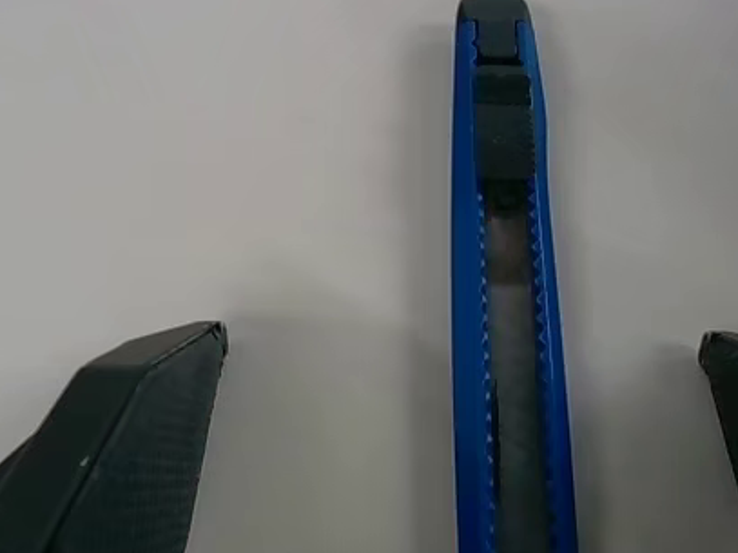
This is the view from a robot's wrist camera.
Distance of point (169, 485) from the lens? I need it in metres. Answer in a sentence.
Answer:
Looking through the camera, point (169, 485) is about 0.077 metres away.
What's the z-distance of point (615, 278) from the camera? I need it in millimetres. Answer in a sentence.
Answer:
Measured from the camera, point (615, 278) is 107 millimetres away.
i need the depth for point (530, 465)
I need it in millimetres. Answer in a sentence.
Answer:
The camera is separated from point (530, 465) by 89 millimetres.
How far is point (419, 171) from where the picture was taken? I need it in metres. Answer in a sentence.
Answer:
Measured from the camera, point (419, 171) is 0.117 metres away.
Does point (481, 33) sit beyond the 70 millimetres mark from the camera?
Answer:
yes
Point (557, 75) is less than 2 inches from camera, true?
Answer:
no
